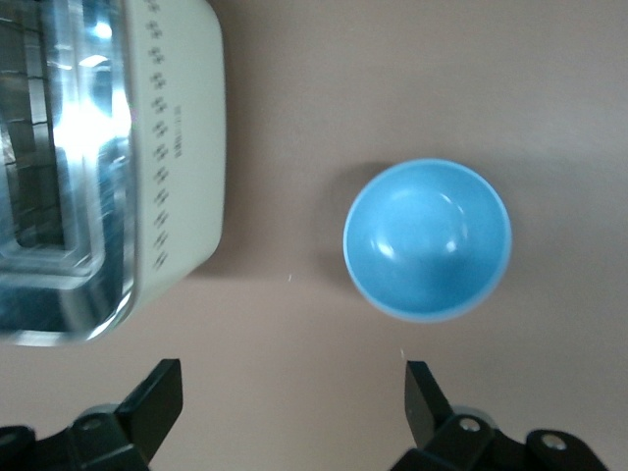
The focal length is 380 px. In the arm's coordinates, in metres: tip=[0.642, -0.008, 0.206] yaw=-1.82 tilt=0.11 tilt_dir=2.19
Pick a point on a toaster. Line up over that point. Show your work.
Toaster: at (112, 83)
Spot straight below the gripper: (322, 265)
Error right in the picture ≈ -0.093 m
Error up in the picture ≈ 0.135 m
Picture right, in the arm's axes = (cos(yaw), sin(yaw)) = (cos(-1.82), sin(-1.82)) = (-0.247, -0.969)
Picture up, in the arm's axes = (-sin(yaw), cos(yaw)) = (0.969, -0.247)
Move = error right × picture right + error up × picture up = -0.093 × (-0.247, -0.969) + 0.135 × (0.969, -0.247) = (0.154, 0.057) m
Target = tip + move = (0.642, -0.008) + (0.154, 0.057) = (0.796, 0.049) m
Distance to move = √(0.154² + 0.057²) = 0.164 m
Lined up before moving (within 0.02 m)? 0.164 ≥ 0.02, so no
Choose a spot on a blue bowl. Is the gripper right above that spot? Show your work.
Blue bowl: at (428, 235)
Spot straight below the gripper: (322, 265)
Error right in the picture ≈ 0.098 m
Error up in the picture ≈ 0.031 m
Picture right, in the arm's axes = (cos(yaw), sin(yaw)) = (cos(-1.82), sin(-1.82)) = (-0.247, -0.969)
Picture up, in the arm's axes = (-sin(yaw), cos(yaw)) = (0.969, -0.247)
Move = error right × picture right + error up × picture up = 0.098 × (-0.247, -0.969) + 0.031 × (0.969, -0.247) = (0.006, -0.103) m
Target = tip + move = (0.642, -0.008) + (0.006, -0.103) = (0.648, -0.111) m
Distance to move = √(0.006² + (-0.103)²) = 0.103 m
Lined up (within 0.02 m)? 0.103 ≥ 0.02, so no
